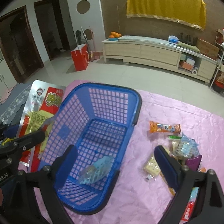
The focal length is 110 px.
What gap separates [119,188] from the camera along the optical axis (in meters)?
0.210

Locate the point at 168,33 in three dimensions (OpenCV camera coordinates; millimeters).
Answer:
(844, -1218, 1099)

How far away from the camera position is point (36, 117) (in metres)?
0.127

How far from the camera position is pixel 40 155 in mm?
117

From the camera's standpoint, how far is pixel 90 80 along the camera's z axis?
132.5cm

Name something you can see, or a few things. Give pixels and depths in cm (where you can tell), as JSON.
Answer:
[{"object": "orange snack stick", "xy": [164, 128], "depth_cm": 27.0}, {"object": "pink cloth", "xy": [210, 137]}]

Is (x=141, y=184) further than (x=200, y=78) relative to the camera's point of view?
No

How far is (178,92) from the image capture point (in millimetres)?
1023

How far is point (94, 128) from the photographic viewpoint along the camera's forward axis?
0.332 meters

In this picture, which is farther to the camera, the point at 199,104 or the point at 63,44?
the point at 63,44

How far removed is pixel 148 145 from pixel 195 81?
1502 millimetres

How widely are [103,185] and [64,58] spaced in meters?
2.828

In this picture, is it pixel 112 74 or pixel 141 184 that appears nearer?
pixel 141 184

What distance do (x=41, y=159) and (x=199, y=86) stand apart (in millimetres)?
1671

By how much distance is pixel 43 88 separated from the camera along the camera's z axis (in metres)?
0.136

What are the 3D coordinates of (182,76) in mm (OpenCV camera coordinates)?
(1000, -520, 1204)

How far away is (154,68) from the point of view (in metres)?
1.350

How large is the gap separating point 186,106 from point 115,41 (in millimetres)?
1384
